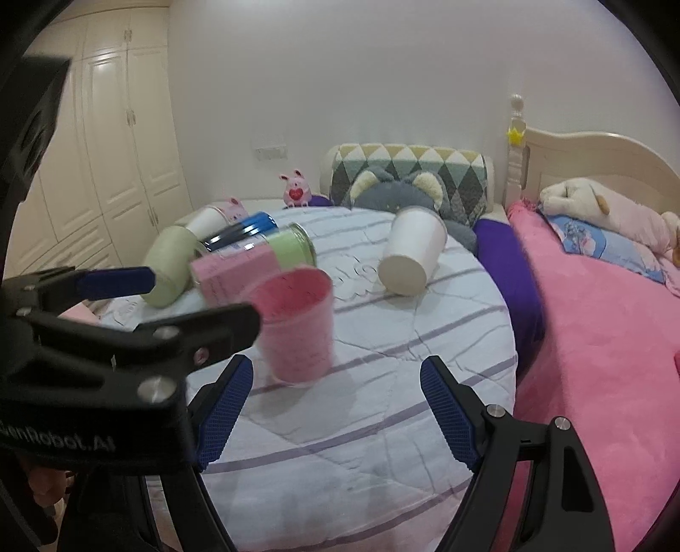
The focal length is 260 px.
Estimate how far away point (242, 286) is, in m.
0.248
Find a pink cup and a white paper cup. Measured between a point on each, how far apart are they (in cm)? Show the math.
Pink cup: at (293, 301), depth ≈ 20.7 cm
White paper cup: at (419, 234), depth ≈ 25.5 cm
Difference in the image plane ≈ 13.6 cm
Depth difference = 25.5 − 20.7 = 4.8 cm
Total distance = √(difference in the image plane² + depth difference²) = √(13.6² + 4.8²) = 14.4 cm
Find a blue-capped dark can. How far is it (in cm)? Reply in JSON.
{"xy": [260, 223], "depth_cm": 33.2}
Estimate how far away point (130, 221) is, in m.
1.411
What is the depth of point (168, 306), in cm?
27.9
